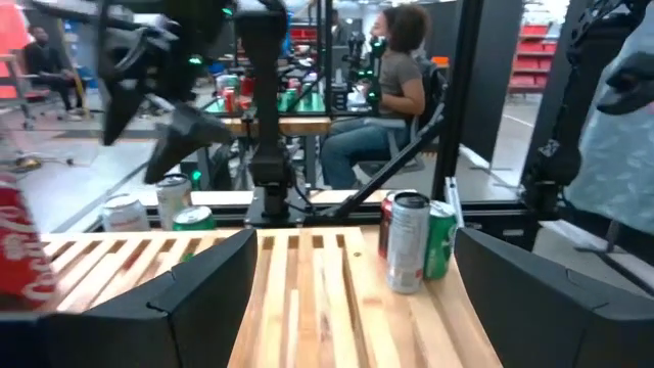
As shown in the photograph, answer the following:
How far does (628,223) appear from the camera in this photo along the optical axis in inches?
83.16

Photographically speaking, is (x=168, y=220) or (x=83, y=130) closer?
(x=168, y=220)

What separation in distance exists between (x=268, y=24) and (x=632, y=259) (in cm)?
279.4

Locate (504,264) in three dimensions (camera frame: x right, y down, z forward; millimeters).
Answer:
(43, 19, 81)

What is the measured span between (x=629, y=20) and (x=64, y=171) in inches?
161.98

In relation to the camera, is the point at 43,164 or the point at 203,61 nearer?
the point at 203,61

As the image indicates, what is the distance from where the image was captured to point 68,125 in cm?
447.6

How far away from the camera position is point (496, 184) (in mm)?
3097

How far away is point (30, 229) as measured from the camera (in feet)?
0.914

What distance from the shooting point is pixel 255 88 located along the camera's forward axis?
0.600 metres

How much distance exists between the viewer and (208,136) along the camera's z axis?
0.324 m

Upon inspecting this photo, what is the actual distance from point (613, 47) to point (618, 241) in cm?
233.4

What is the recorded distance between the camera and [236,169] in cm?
281.2

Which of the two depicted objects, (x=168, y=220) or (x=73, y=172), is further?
(x=73, y=172)

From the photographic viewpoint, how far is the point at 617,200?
85.09 inches

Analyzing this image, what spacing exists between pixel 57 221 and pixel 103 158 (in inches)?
54.88

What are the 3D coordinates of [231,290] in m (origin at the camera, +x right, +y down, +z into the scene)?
(-0.025, 0.027, 0.084)
